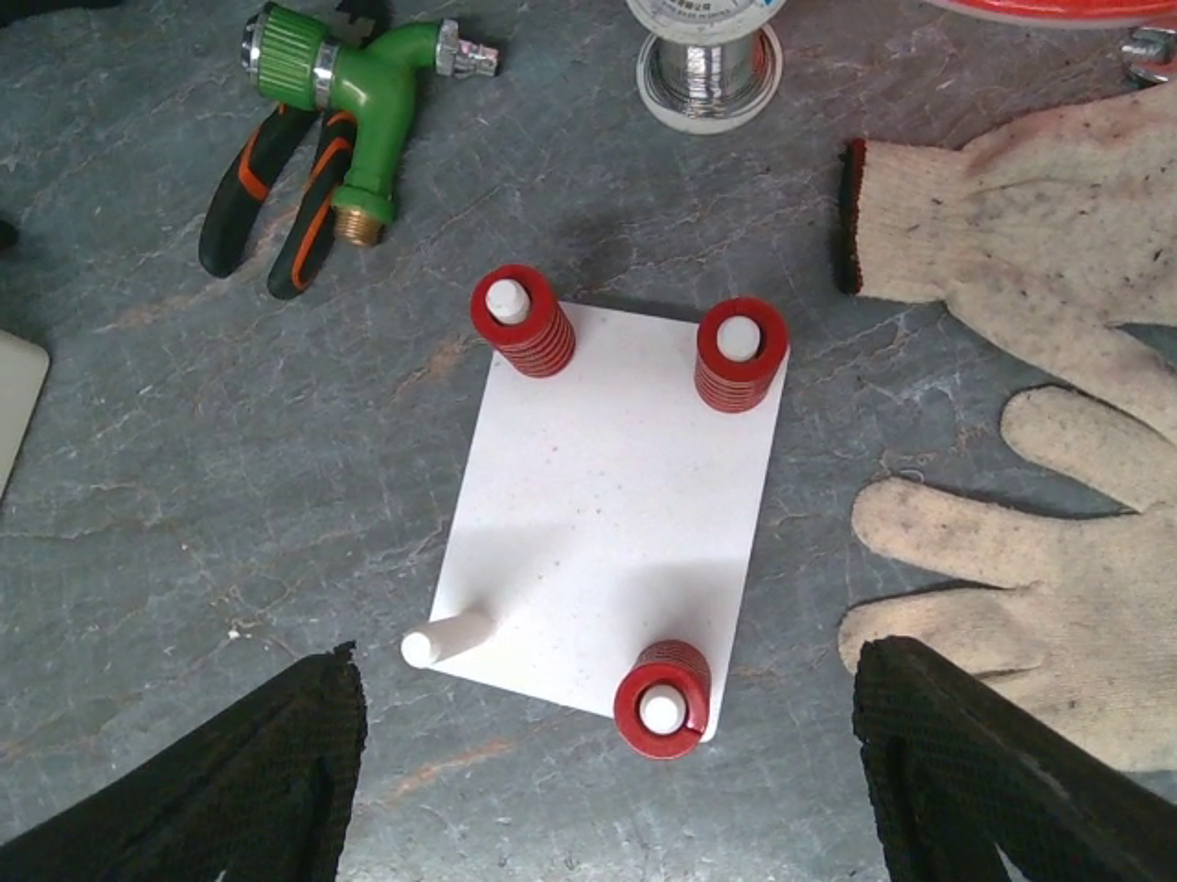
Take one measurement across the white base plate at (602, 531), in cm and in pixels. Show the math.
Actual span ~ 15.8 cm
Edge pixels: (566, 704), (652, 319)
Span in pixels = sqrt((652 - 566)**2 + (704 - 319)**2) = 394 px
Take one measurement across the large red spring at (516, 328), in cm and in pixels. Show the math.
Actual span ~ 2.8 cm
Edge pixels: (497, 349), (552, 293)
Span in pixels = sqrt((552 - 497)**2 + (349 - 293)**2) = 78 px
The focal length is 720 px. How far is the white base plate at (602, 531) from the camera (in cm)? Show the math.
Distance = focal length * actual span / span in pixels = 720 * 15.8 / 394 = 28.9 cm
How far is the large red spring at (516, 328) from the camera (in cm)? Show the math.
Distance = focal length * actual span / span in pixels = 720 * 2.8 / 78 = 25.8 cm
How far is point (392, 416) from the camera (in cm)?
32.1
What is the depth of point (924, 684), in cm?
7.6
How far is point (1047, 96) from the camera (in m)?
0.298
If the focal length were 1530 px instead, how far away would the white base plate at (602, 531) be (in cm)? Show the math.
Distance = focal length * actual span / span in pixels = 1530 * 15.8 / 394 = 61.4 cm
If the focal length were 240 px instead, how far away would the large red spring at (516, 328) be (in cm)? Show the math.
Distance = focal length * actual span / span in pixels = 240 * 2.8 / 78 = 8.6 cm
